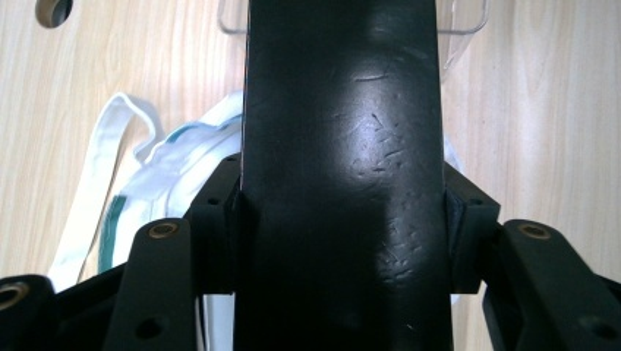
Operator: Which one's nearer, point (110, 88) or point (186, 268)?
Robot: point (186, 268)
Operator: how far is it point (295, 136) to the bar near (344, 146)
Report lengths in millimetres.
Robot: ~14 millimetres
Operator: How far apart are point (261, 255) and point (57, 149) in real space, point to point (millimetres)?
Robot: ~340 millimetres
